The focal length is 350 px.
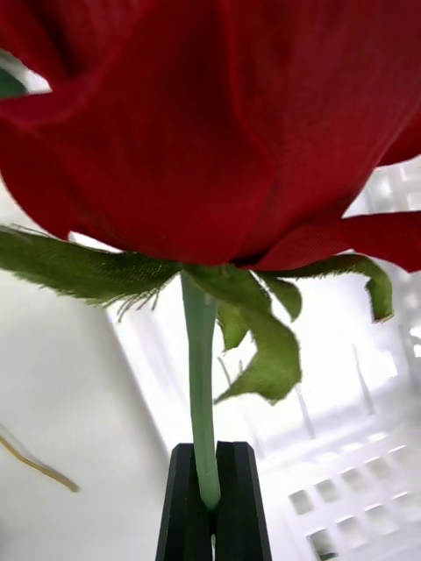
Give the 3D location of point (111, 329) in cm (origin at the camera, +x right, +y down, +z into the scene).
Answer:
(-7.8, 3.9, 28.5)

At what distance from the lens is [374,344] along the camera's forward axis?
30.3 centimetres

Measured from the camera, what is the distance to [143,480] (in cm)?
31.0

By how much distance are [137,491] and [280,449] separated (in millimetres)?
135

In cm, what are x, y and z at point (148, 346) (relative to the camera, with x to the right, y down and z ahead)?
(-4.5, 5.1, 27.2)

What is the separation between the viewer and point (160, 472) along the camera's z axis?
310mm

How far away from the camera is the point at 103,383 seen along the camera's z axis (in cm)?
29.2

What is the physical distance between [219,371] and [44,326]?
0.488ft

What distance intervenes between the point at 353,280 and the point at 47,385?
0.27m

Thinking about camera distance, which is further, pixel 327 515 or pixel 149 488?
pixel 149 488

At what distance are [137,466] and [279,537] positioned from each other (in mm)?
131

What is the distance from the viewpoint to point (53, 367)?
0.28 m

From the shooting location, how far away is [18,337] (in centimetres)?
27.8

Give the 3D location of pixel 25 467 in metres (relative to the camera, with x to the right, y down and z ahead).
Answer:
(-0.156, 0.162, 0.296)

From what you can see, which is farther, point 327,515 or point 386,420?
point 386,420

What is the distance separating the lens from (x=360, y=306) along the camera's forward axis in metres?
0.30

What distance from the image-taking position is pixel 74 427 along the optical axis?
0.968 ft

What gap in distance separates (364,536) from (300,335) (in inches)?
6.09

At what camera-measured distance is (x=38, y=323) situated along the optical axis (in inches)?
10.96

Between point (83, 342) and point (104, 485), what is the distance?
0.442ft
